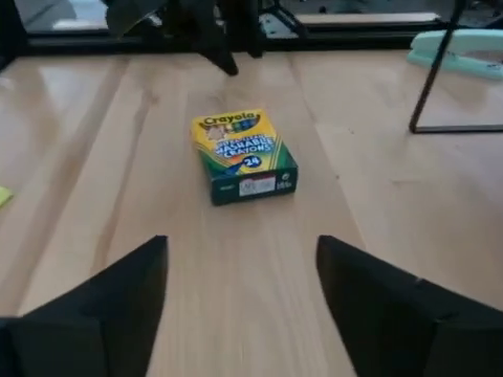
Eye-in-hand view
The estimated depth of the yellow-green crayon box at <250, 165> from the camera is 272 millimeters.
The width across the yellow-green crayon box at <250, 165> works out to 72 millimeters.
